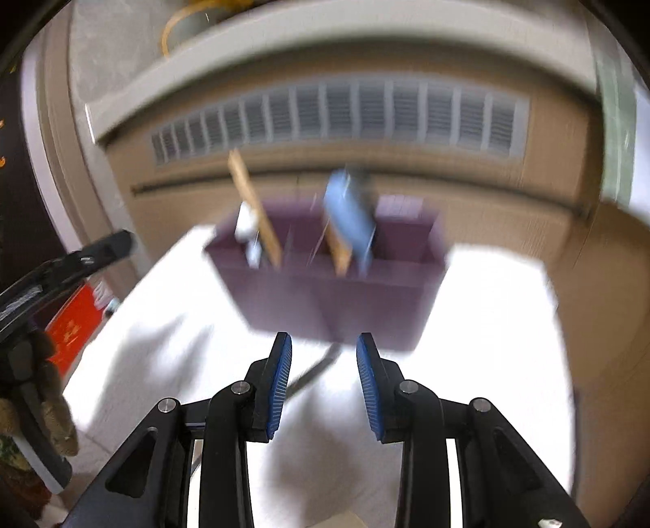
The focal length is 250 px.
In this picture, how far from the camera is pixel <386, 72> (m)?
0.196 m
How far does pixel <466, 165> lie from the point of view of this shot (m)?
0.235 m
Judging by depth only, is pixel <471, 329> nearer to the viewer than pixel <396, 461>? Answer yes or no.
no
